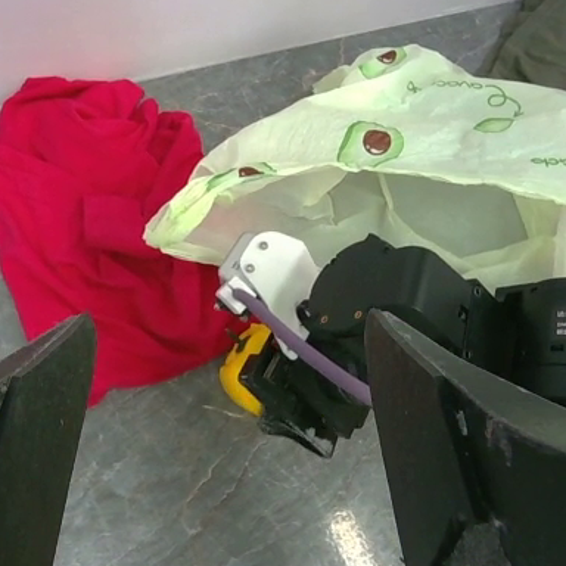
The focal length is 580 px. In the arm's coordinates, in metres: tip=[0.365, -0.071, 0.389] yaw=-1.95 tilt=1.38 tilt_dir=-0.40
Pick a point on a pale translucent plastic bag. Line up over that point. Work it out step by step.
Pale translucent plastic bag: pixel (507, 177)
Going straight down, the gripper lands at: (190, 492)
Gap right in the picture ≈ 0.221 m
Gap up in the picture ≈ 0.196 m
Picture right, in the arm's axes = (cos(yaw), sin(yaw)) = (cos(-1.95), sin(-1.95)) = (-0.370, -0.929)
Picture up, in the arm's axes = (-sin(yaw), cos(yaw)) = (0.929, -0.370)
Move = gap right × picture right + gap up × picture up = 0.221 × (-0.370, -0.929) + 0.196 × (0.929, -0.370) = (0.100, -0.278) m
New position = tip + move = (0.365, -0.071) + (0.100, -0.278) = (0.465, -0.349) m
Distance to move = √(0.100² + (-0.278)²) = 0.295 m
Lined up already (within 0.02 m)? 0.295 ≥ 0.02, so no
